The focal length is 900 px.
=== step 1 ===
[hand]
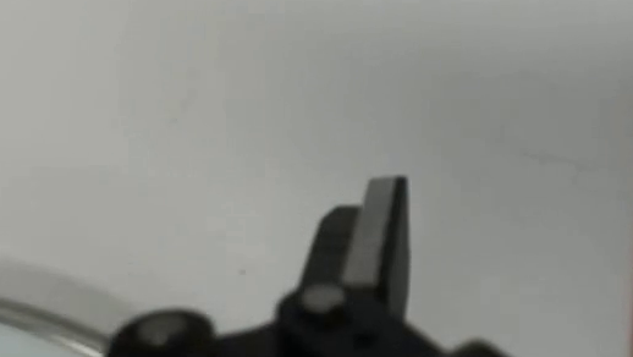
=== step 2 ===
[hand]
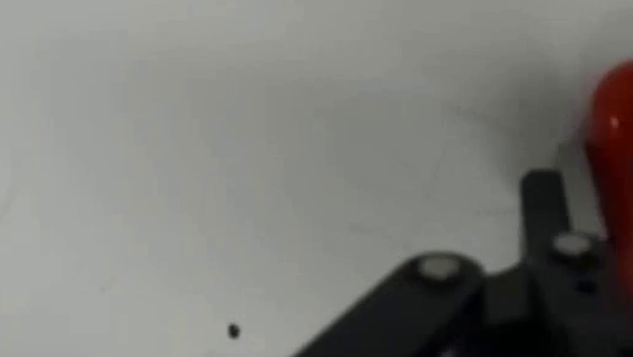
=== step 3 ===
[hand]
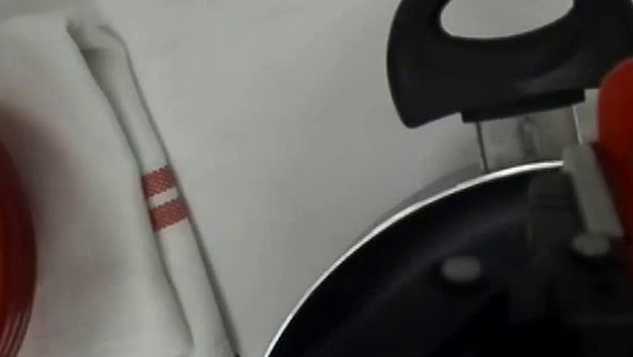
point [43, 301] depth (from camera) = 404 millimetres
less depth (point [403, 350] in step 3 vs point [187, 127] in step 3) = point [403, 350] in step 3
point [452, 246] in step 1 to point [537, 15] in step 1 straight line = 62 millimetres
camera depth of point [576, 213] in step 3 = 143 millimetres
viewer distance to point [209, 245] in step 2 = 172 millimetres
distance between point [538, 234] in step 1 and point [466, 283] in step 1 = 23 millimetres
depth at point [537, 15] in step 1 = 193 millimetres
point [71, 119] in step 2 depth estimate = 166 millimetres
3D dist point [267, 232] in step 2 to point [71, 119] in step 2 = 39 millimetres
